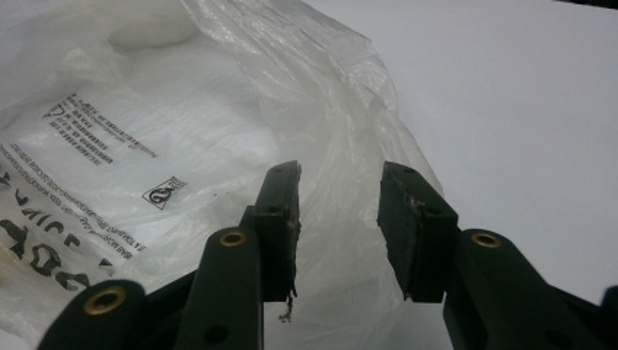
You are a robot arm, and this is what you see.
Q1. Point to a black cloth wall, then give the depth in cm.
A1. black cloth wall not found

Q2. How far off is the spot at pixel (88,145) from the spot at pixel (308,115) in cm? Number only.
A2. 14.5

Q3. What's the additional depth of the spot at pixel (152,70) compared with the plastic bag @ (181,124) in cm? Number only.
A3. 3.9

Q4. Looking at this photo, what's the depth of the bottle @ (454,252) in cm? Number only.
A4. not found

